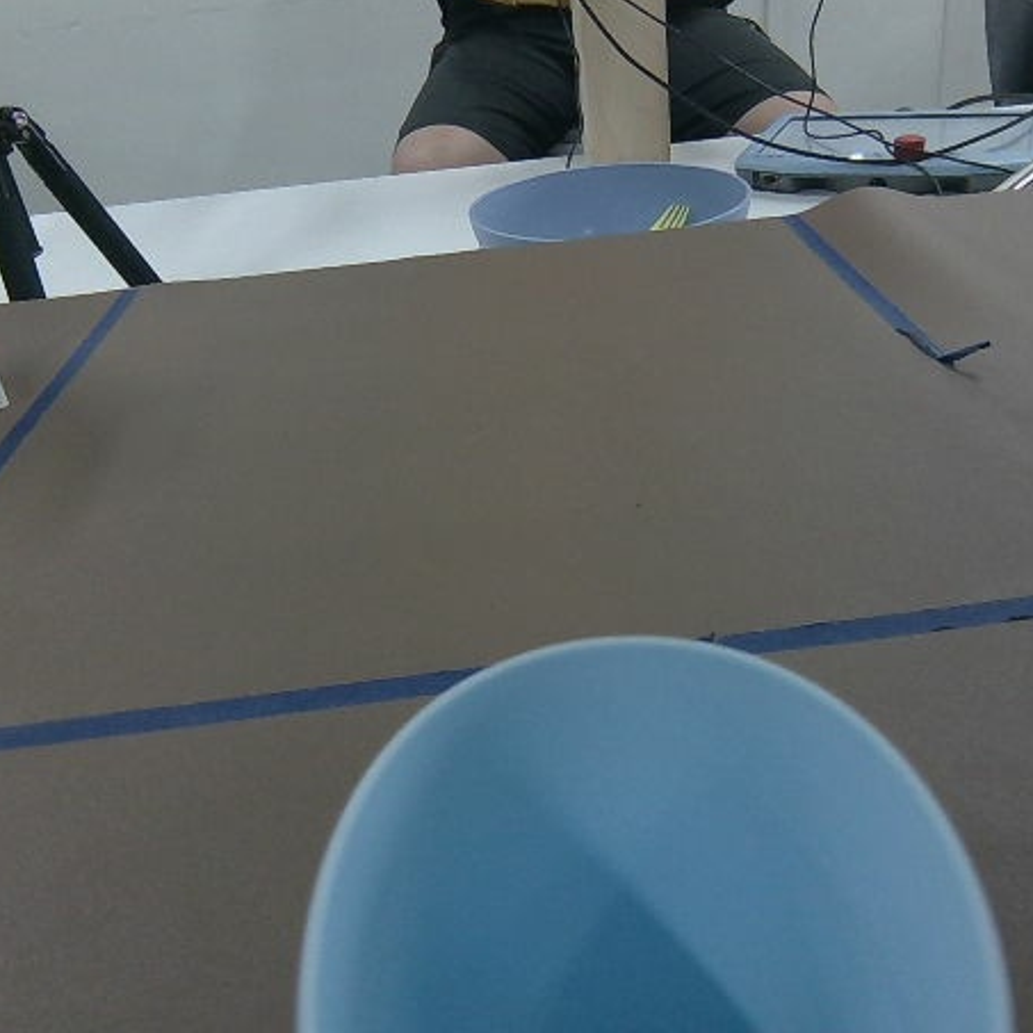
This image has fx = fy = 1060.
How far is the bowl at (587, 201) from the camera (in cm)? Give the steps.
True size ≈ 19.7 cm
Edges: (470, 216), (744, 184)
Apparent size = √((744 - 470)² + (216 - 184)²) = 276 px
Depth = focal length · true size / apparent size = 1060 · 19.7 / 276 = 75.7 cm
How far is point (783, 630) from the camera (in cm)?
30.6
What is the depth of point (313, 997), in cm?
13.9
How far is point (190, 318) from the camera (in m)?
0.585
